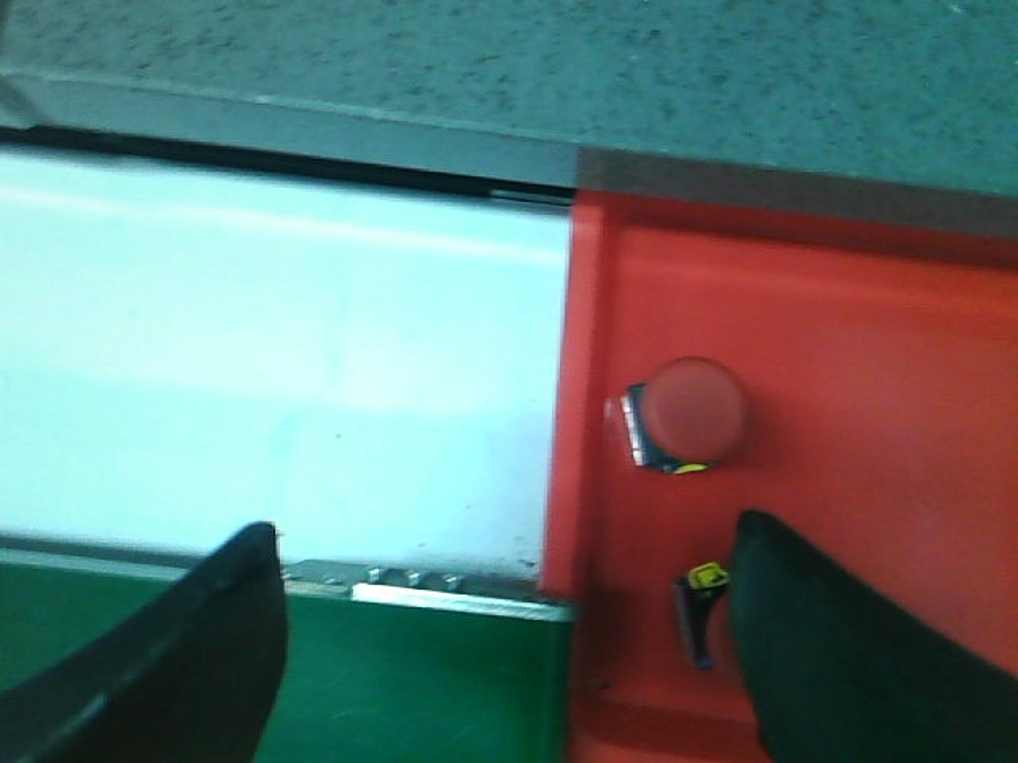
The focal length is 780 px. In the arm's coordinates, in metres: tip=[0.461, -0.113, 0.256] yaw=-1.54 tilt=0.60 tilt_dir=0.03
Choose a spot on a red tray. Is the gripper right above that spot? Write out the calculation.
Red tray: at (867, 337)
Where the gripper would land: (520, 561)
Error right in the picture ≈ 0.158 m
Error up in the picture ≈ 0.097 m
Picture right, in the arm's axes = (cos(yaw), sin(yaw)) = (cos(-1.54), sin(-1.54)) = (0.031, -1.000)
Picture up, in the arm's axes = (-sin(yaw), cos(yaw)) = (1.000, 0.031)
Move = error right × picture right + error up × picture up = 0.158 × (0.031, -1.000) + 0.097 × (1.000, 0.031) = (0.102, -0.155) m
New position = tip + move = (0.461, -0.113) + (0.102, -0.155) = (0.563, -0.268) m
Distance to move = √(0.102² + (-0.155)²) = 0.186 m
Lined up (within 0.02 m)? 0.186 ≥ 0.02, so no
